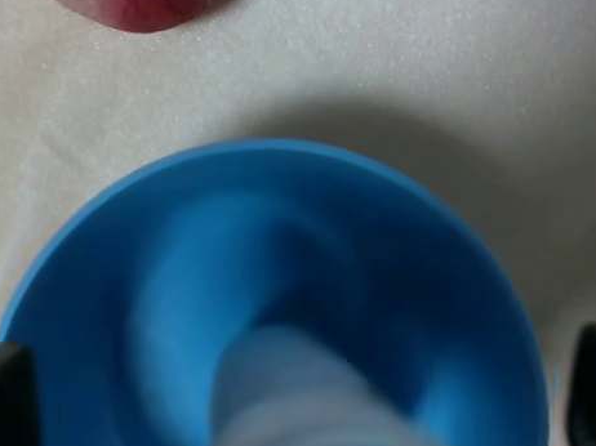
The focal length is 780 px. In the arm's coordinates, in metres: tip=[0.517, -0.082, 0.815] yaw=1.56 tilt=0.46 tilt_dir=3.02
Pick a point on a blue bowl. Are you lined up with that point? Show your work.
Blue bowl: at (226, 239)
Spot straight below the gripper: (267, 333)
Offset right in the image ≈ -0.011 m
Offset up in the image ≈ 0.024 m
Image right, in the arm's axes = (cos(yaw), sin(yaw)) = (cos(1.56), sin(1.56)) = (0.011, 1.000)
Image up, in the arm's axes = (-sin(yaw), cos(yaw)) = (-1.000, 0.011)
Move = offset right × image right + offset up × image up = -0.011 × (0.011, 1.000) + 0.024 × (-1.000, 0.011) = (-0.024, -0.011) m
New position = tip + move = (0.517, -0.082) + (-0.024, -0.011) = (0.493, -0.093) m
Distance to move = √((-0.024)² + (-0.011)²) = 0.026 m
Lined up (within 0.02 m)? 0.026 ≥ 0.02, so no
